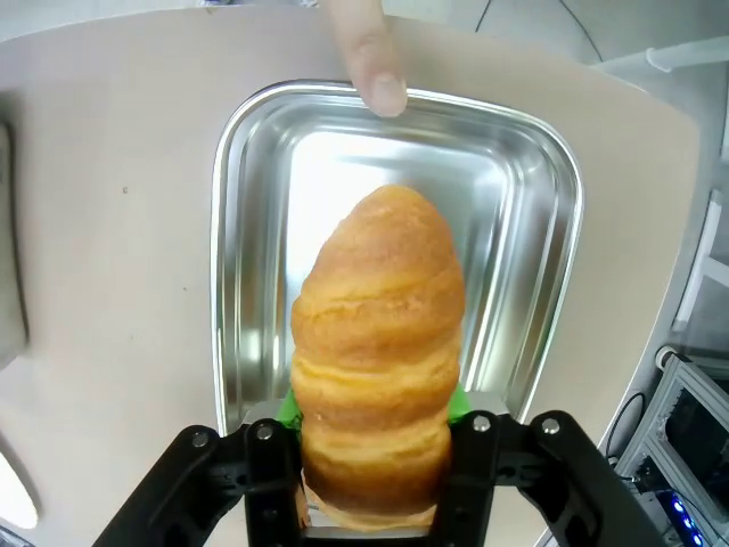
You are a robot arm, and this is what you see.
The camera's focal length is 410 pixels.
Q: I want to know how far the point at (x=342, y=482) is from the camera.
A: In camera coordinates, the point at (x=342, y=482) has a depth of 3.7 inches.
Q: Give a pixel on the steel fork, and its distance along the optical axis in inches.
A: I can't see the steel fork here.
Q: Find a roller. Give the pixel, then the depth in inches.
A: This image doesn't seem to have a roller in it.
